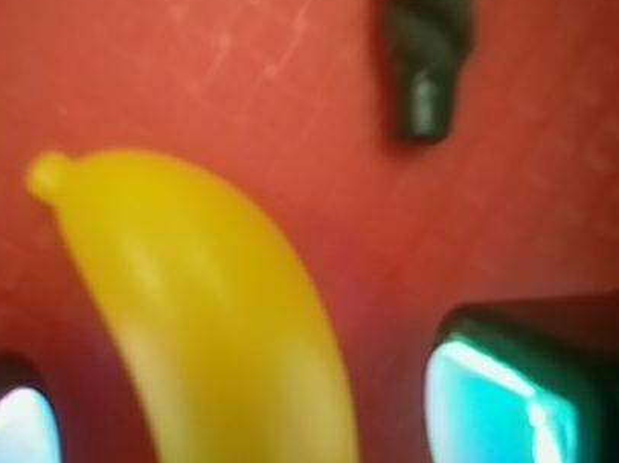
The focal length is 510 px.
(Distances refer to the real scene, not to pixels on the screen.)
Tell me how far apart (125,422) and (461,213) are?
0.060 metres

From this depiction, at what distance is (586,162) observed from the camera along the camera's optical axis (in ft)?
0.274

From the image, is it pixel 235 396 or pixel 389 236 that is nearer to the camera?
pixel 235 396

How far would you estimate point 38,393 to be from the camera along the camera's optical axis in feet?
0.215

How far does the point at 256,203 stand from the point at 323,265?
0.045 ft

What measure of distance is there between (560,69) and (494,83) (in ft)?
0.039

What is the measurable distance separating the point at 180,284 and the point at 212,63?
34 mm

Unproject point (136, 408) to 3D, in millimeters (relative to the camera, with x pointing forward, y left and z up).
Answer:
(73, 25, -26)

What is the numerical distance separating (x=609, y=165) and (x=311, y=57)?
52mm

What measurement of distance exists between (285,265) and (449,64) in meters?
0.035

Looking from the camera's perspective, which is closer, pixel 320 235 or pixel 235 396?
pixel 235 396

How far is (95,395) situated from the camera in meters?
0.071

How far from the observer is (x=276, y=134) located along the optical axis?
0.073 meters

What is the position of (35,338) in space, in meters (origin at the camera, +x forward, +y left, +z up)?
(0.069, 0.039, -0.016)

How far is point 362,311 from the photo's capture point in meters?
0.078

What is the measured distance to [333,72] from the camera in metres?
0.074

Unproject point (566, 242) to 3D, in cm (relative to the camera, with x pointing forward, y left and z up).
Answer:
(8.4, -4.1, -0.2)

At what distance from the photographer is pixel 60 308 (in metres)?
0.069

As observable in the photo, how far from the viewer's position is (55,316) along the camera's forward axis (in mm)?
69

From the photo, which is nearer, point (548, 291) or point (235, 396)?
point (235, 396)

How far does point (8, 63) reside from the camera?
2.55 inches
